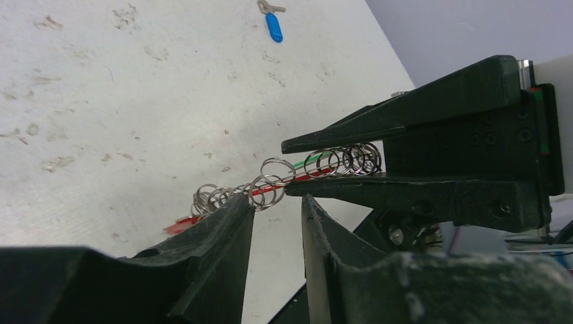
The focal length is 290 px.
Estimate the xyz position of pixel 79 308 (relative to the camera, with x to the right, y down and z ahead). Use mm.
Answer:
(-25, 18, 36)

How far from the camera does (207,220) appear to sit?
0.103 m

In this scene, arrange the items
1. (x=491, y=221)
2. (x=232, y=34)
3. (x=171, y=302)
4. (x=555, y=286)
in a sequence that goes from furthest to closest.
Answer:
(x=232, y=34), (x=491, y=221), (x=171, y=302), (x=555, y=286)

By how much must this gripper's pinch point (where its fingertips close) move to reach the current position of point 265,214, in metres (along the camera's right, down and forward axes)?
(-0.017, 0.039, 0.181)

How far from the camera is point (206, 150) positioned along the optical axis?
0.314 m

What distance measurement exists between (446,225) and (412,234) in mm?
133

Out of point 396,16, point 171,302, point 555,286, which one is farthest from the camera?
point 396,16

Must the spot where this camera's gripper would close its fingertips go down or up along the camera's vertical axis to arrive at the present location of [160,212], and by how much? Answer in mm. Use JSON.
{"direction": "down", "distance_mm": 27}

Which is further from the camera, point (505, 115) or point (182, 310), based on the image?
point (505, 115)

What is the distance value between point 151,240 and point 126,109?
0.419ft

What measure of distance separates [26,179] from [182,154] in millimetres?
122

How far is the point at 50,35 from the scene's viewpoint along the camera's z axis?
0.856ft

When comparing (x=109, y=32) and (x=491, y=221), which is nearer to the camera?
(x=491, y=221)

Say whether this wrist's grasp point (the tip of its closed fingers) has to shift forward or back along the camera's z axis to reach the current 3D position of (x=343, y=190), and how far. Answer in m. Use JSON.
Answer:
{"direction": "forward", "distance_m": 0.018}

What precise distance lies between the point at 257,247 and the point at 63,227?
0.567 feet

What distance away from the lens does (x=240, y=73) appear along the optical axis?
1.225ft

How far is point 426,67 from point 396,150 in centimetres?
56.2

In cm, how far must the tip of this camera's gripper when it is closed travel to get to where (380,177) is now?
6.1

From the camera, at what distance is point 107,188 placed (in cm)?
25.0

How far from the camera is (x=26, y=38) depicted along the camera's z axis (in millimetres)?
250

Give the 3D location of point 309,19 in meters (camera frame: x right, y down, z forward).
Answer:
(0.041, -0.250, 0.496)

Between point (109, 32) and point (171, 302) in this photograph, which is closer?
point (171, 302)

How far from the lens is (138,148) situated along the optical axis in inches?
10.81

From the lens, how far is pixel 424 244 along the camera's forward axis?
48.1 cm

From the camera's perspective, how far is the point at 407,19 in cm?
63.7

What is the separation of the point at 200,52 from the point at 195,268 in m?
0.333

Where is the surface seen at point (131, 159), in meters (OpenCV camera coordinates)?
(-0.141, -0.006, 0.268)
